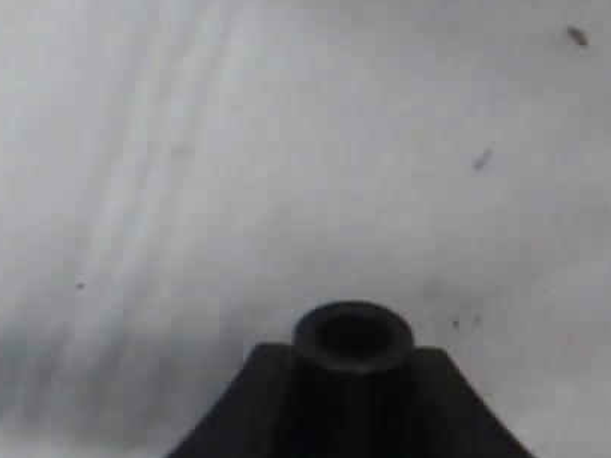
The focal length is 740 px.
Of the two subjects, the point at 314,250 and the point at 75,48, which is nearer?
the point at 75,48

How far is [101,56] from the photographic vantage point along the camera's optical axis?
0.452 feet

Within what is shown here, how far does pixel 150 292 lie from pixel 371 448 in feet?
0.217

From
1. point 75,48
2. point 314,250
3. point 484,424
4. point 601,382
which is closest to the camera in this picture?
point 484,424

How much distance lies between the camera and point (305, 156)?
5.91 inches

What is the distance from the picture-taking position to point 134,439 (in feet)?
0.539

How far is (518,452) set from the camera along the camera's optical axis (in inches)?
3.37

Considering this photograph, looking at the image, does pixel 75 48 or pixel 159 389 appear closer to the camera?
pixel 75 48

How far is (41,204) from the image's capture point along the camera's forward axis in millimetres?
145

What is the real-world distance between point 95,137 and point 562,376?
119 millimetres

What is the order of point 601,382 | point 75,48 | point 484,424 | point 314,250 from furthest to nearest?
1. point 601,382
2. point 314,250
3. point 75,48
4. point 484,424

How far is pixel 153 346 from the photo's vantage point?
158 millimetres

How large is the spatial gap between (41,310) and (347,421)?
0.077m

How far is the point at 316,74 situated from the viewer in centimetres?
14.5

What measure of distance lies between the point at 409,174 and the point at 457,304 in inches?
1.30

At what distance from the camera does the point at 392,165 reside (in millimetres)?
154

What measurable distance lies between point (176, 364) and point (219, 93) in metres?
0.058

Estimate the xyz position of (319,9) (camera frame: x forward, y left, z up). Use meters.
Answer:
(0.141, -0.003, 0.042)

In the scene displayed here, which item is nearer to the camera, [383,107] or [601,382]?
[383,107]

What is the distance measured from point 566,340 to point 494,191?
43mm

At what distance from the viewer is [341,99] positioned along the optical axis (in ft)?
0.483

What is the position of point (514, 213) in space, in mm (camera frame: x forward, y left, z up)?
(162, -46, 3)

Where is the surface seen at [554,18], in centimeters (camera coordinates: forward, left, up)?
(14.8, -5.1, 4.3)
